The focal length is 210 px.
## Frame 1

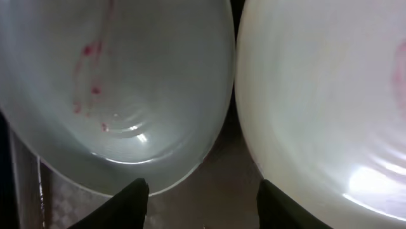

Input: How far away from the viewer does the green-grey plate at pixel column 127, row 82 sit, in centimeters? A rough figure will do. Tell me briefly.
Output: Depth: 14 cm.
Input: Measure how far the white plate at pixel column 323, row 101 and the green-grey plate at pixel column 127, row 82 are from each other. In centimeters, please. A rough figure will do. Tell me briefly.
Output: Estimated: 12 cm.
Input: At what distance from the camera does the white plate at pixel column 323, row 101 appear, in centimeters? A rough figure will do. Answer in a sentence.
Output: The camera is 11 cm from the white plate at pixel column 323, row 101.
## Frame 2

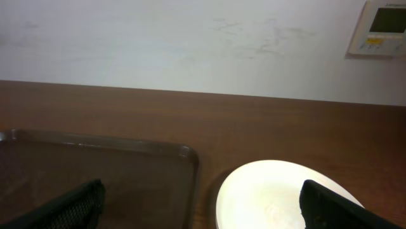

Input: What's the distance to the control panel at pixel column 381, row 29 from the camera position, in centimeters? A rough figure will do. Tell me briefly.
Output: 52 cm.
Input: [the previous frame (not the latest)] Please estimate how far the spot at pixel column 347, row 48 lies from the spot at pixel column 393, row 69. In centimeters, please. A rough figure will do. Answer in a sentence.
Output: It's about 2 cm.
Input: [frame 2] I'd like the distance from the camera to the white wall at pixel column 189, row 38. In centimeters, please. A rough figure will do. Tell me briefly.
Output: 57 cm from the camera.
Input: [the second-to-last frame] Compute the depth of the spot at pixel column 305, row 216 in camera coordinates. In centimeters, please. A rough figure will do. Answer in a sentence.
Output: The depth is 6 cm.
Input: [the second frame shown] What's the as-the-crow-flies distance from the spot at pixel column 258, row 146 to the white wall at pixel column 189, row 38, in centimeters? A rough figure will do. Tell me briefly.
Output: roughly 35 cm
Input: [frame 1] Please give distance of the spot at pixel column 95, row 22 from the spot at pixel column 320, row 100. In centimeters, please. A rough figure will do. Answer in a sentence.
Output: That's roughly 15 cm.
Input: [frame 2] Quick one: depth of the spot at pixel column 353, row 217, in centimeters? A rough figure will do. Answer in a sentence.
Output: The camera is 6 cm from the spot at pixel column 353, row 217.
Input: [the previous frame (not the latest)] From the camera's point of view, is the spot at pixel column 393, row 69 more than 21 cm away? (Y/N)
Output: N
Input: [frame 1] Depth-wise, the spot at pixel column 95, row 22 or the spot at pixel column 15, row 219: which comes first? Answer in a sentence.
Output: The nearer one is the spot at pixel column 95, row 22.
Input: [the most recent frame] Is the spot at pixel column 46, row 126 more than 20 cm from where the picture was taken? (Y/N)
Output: Y
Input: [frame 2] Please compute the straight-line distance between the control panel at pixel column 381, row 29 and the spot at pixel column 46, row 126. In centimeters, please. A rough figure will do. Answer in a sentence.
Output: It comes to 83 cm.
